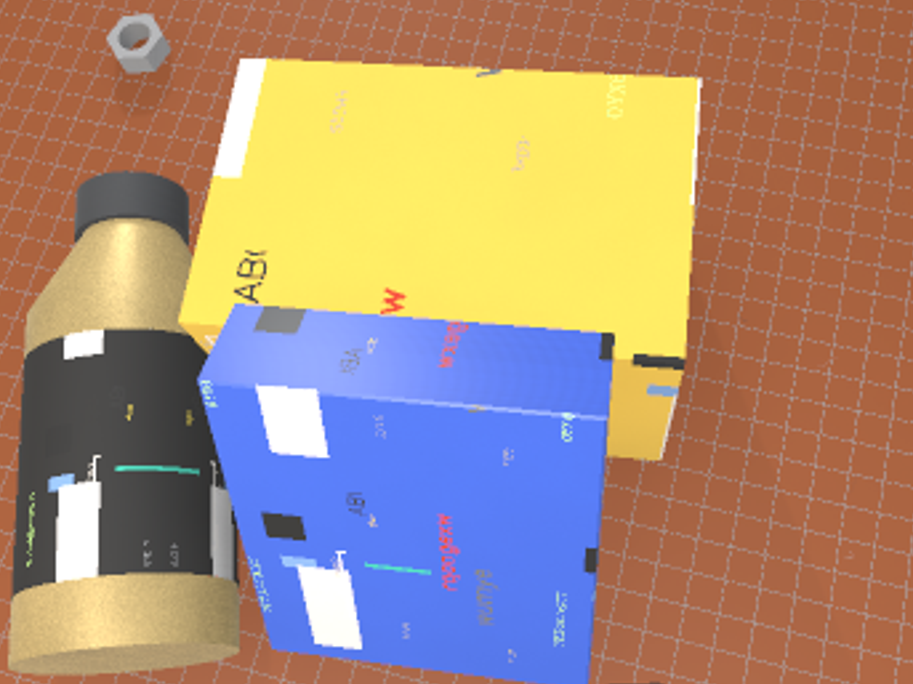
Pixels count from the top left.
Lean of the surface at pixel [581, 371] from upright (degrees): 63°
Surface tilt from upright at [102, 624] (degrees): 79°
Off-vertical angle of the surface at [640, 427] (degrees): 0°
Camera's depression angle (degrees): 68°
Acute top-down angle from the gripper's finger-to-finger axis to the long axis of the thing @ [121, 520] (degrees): 86°
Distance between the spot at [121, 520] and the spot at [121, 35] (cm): 17.4 cm
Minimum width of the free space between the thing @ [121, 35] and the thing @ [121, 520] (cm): 6.1 cm
